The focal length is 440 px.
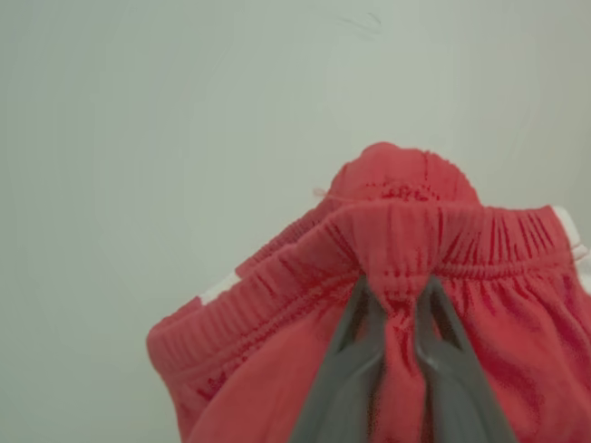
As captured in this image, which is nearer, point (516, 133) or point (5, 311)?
point (5, 311)

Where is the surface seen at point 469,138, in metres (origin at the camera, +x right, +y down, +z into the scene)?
(0.223, -0.109, 0.546)

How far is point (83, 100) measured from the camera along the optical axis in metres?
0.36

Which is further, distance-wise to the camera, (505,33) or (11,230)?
(505,33)

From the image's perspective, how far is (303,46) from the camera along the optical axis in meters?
0.44

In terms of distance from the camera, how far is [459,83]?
1.737 ft

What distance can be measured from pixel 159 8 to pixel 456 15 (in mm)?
335

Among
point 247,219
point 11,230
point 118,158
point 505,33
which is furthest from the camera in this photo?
point 505,33

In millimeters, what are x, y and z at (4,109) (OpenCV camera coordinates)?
(-193, -74, 340)

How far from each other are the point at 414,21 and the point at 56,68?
0.35 metres

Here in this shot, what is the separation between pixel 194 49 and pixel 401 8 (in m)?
0.23

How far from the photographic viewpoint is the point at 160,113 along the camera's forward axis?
0.39m

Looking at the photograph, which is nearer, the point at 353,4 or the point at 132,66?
the point at 132,66

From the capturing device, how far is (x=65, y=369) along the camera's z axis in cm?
37.0

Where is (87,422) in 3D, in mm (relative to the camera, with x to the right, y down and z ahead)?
(-173, 169, 381)

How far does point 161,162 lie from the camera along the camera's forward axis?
0.40 m

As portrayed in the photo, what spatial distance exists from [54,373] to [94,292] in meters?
0.07

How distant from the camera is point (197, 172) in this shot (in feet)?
1.35

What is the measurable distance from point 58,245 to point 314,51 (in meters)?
0.28

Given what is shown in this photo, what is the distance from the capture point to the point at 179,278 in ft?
1.35

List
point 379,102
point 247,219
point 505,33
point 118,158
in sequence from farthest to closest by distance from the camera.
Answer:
point 505,33 → point 379,102 → point 247,219 → point 118,158

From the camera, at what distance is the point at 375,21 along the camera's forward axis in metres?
0.47

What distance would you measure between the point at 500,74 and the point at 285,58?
301 millimetres
